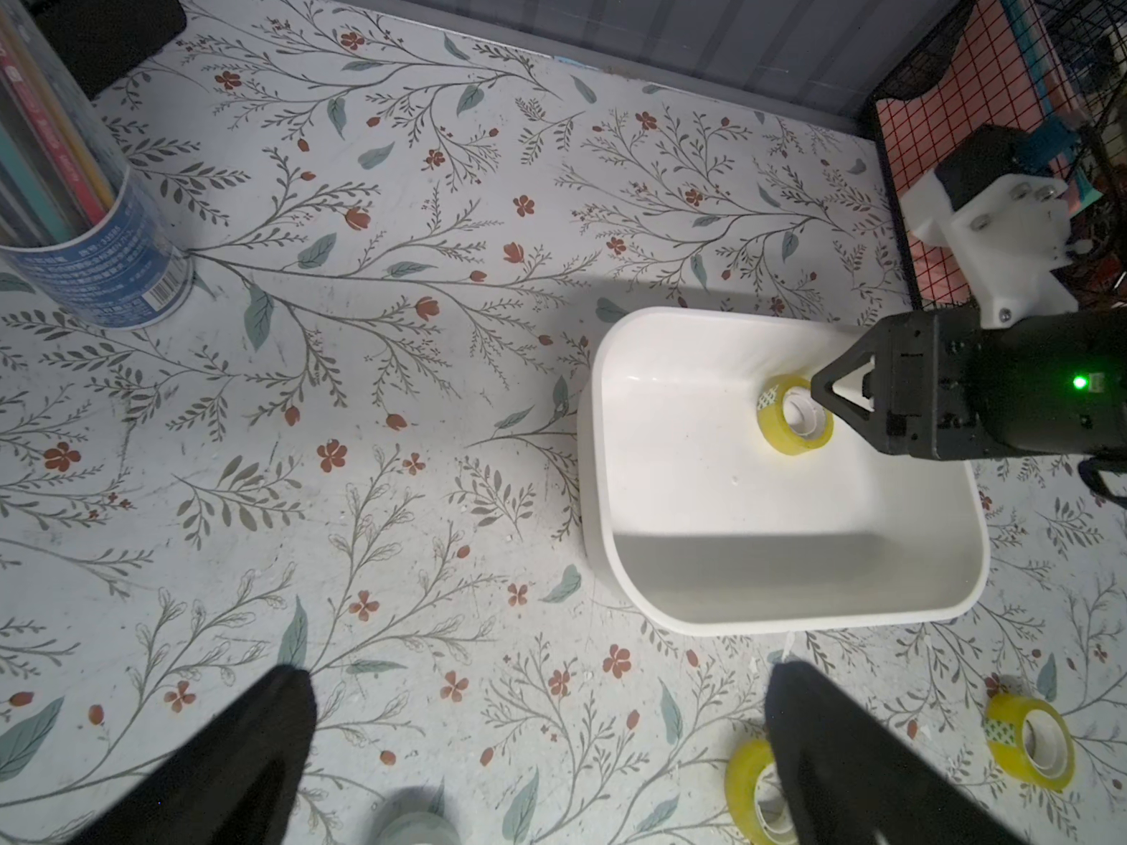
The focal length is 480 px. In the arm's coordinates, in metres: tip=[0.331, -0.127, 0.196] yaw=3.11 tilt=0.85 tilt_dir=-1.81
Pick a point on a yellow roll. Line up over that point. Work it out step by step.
Yellow roll: pixel (1025, 727)
Where the gripper would land: (459, 636)
Error right in the image ~ 0.387 m
Error up in the image ~ -0.061 m
Image right, in the arm's axes = (cos(yaw), sin(yaw)) = (cos(3.11), sin(3.11)) = (-1.000, 0.032)
Image up, in the arm's axes = (-sin(yaw), cos(yaw)) = (-0.032, -1.000)
Move = error right * image right + error up * image up = 0.387 * (-1.000, 0.032) + (-0.061) * (-0.032, -1.000) = (-0.385, 0.073) m
New position = tip + move = (0.331, -0.127) + (-0.385, 0.073) = (-0.054, -0.054) m
Distance to move = sqrt((-0.385)**2 + 0.073**2) = 0.392 m
Lined up before the move (within 0.02 m)? 0.392 >= 0.02, so no
